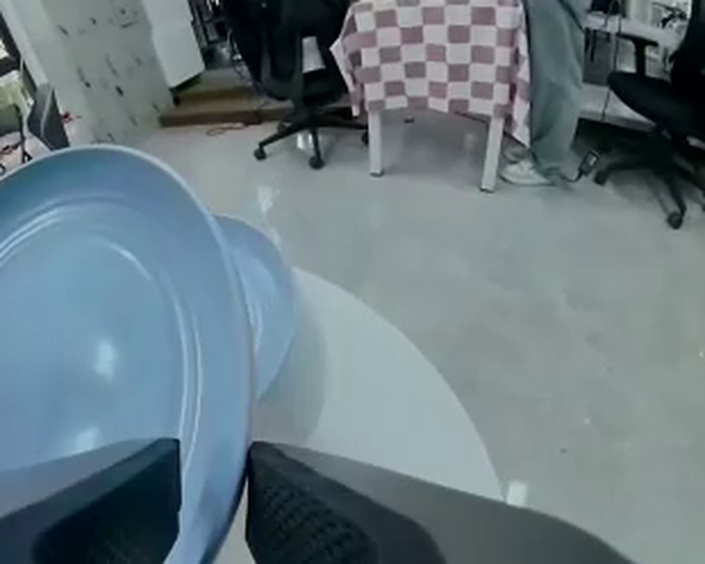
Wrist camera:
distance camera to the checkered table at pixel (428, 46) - 117.4 centimeters.
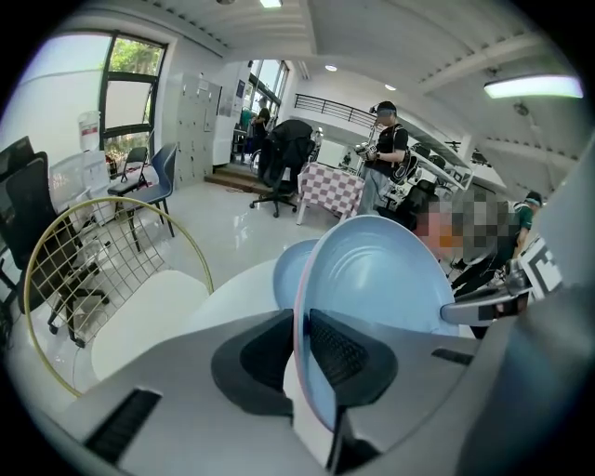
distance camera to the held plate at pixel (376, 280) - 14.3 centimeters.
